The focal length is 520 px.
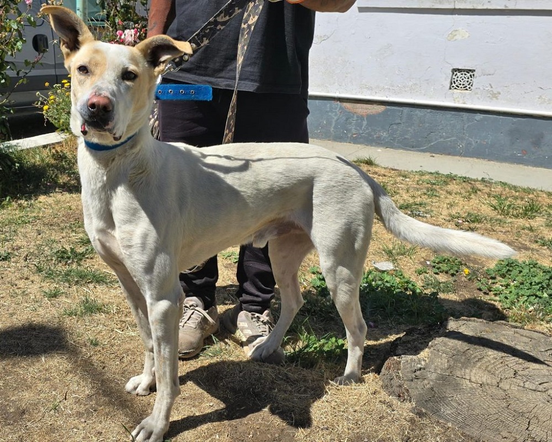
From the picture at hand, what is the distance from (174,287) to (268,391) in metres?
0.88

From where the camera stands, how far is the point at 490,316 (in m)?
3.48

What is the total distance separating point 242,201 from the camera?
2.45m

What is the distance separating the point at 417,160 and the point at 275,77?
5.25 m

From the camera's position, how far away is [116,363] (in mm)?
2889

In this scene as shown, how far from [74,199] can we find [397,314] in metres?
3.39

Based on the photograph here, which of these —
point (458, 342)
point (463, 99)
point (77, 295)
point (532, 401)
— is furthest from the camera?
point (463, 99)

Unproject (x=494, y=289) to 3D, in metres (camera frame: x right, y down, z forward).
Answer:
(1.60, 0.50, 3.84)

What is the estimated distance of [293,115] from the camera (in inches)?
120

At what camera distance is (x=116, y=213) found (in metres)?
2.12

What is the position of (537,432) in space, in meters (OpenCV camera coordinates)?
(1.10, 0.89, 2.21)

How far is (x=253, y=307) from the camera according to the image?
330cm

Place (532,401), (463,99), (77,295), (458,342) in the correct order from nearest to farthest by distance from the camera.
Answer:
(532,401) < (458,342) < (77,295) < (463,99)

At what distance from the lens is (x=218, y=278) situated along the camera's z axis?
3990 millimetres

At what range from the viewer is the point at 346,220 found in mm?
2562

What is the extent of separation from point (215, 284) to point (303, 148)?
4.06 ft

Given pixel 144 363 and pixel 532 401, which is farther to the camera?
pixel 144 363

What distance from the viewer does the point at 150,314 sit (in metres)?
2.21

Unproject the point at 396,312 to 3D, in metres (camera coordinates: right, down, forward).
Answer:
(0.81, 0.62, 3.51)

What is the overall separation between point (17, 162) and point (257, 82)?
357 centimetres

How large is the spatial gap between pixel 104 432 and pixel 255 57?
1993 mm

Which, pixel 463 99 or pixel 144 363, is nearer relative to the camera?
pixel 144 363
